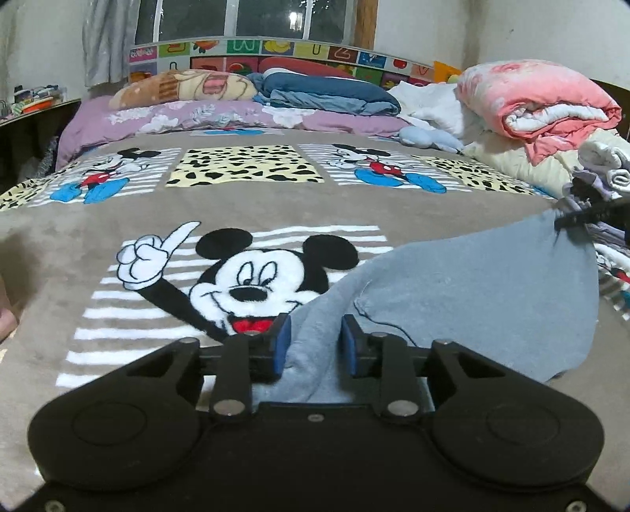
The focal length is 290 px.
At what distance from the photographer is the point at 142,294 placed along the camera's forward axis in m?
0.210

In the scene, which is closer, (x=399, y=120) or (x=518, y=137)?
(x=518, y=137)

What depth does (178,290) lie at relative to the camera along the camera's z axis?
0.218 meters

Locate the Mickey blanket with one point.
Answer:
(244, 204)

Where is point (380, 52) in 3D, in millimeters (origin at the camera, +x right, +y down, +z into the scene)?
(346, -1081, 1280)

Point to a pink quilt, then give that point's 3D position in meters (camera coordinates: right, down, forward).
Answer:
[539,102], at (0.693, -0.470, 0.621)

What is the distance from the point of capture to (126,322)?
0.180 meters

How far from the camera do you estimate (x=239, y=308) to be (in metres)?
0.208

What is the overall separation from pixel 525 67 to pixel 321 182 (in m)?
0.926

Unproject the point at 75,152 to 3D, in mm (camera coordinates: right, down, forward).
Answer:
(-885, -371, 755)

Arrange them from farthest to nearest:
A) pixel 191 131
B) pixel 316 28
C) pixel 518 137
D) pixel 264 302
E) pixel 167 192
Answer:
pixel 316 28, pixel 191 131, pixel 518 137, pixel 167 192, pixel 264 302

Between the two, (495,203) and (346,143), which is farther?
(346,143)

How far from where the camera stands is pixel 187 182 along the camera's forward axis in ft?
1.419

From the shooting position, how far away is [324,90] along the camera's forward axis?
3.184 feet

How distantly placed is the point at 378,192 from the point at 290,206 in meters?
0.163

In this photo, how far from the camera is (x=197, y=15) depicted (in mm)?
994

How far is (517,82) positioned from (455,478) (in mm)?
1057

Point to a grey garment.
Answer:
(472, 299)

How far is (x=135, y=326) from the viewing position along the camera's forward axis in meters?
0.179

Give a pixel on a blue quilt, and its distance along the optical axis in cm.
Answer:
(326, 92), 97.5 cm

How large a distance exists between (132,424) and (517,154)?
3.360 ft
